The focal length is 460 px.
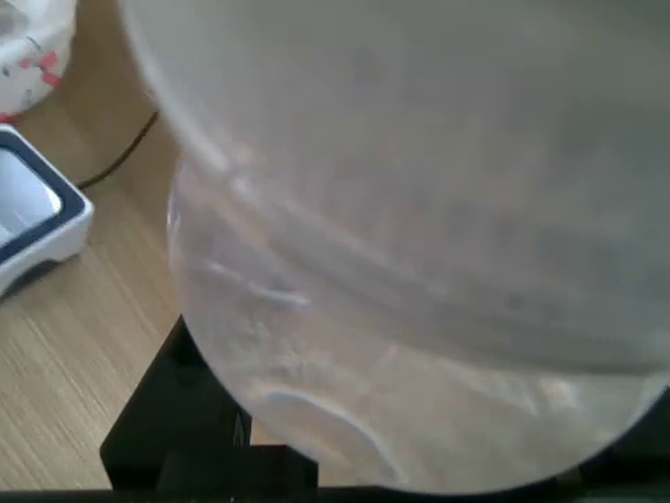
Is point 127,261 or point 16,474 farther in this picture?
point 127,261

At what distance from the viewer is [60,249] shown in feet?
1.121

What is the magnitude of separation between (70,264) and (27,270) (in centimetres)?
4.6

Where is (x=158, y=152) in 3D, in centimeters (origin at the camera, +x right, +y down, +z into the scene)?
(-18.7, -10.4, 48.0)

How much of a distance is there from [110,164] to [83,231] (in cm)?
11.1

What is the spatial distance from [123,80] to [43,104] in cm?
10.0

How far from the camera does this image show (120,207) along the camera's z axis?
421 millimetres

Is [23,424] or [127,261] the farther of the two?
[127,261]

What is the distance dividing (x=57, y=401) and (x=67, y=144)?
23.5 centimetres

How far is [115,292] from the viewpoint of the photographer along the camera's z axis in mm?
378

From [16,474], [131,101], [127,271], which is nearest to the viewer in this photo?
[16,474]

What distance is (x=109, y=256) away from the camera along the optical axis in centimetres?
39.1

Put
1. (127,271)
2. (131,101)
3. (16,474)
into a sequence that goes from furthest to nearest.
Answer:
(131,101), (127,271), (16,474)

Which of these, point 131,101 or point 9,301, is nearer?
point 9,301

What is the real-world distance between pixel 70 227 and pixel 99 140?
0.149 m

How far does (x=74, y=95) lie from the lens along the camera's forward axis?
0.452m

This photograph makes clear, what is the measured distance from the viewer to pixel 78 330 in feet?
1.136

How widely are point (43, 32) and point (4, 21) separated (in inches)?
3.53

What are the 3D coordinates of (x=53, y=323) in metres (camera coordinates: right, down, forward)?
(-0.210, 0.054, 0.338)

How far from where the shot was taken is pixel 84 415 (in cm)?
32.1

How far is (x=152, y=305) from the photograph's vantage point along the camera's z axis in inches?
15.48

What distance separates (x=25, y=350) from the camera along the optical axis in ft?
1.044

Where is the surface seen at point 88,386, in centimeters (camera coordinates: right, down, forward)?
(-18.1, 9.9, 33.2)
